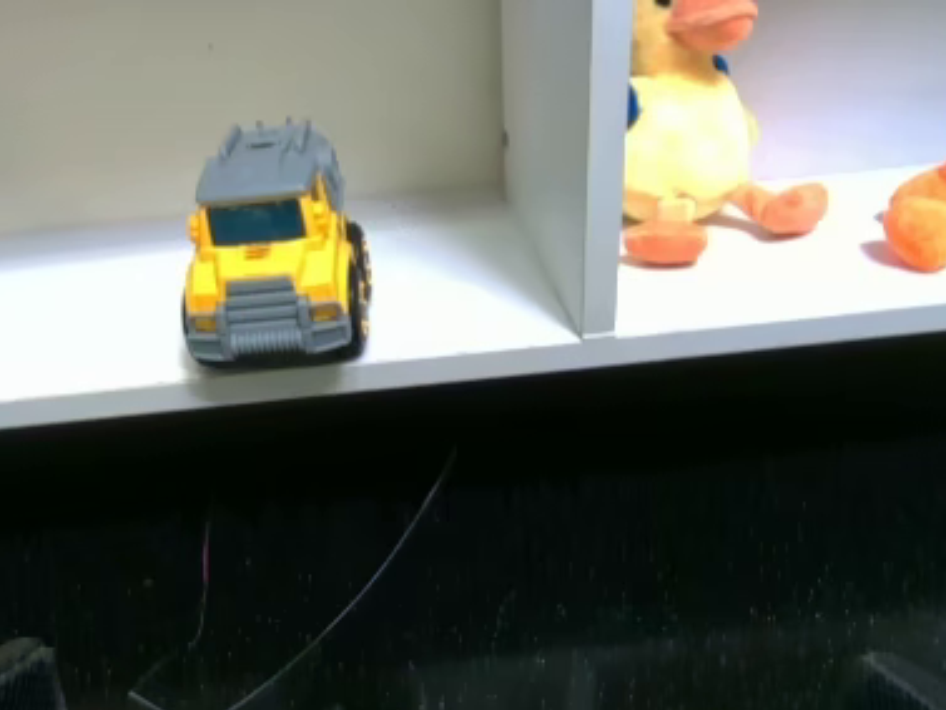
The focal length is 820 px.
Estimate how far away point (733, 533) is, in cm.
34.5
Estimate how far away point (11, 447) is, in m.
0.450
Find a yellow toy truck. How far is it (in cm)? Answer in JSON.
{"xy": [279, 274], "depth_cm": 24.7}
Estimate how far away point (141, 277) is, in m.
0.381
